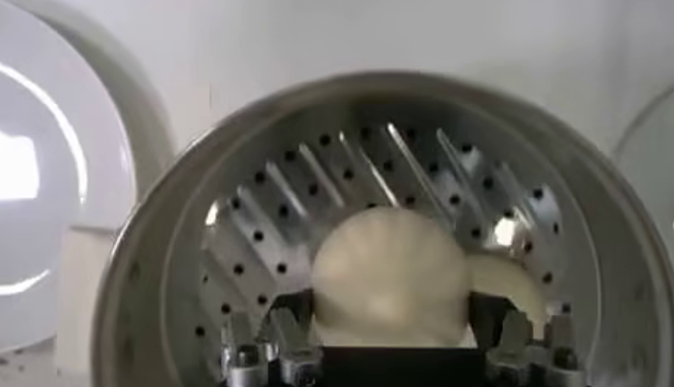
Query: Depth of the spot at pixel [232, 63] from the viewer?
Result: 43 cm
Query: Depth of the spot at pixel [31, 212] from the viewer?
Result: 45 cm
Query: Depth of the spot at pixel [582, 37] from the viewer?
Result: 41 cm
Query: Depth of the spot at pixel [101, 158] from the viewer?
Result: 43 cm
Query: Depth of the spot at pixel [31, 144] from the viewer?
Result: 44 cm
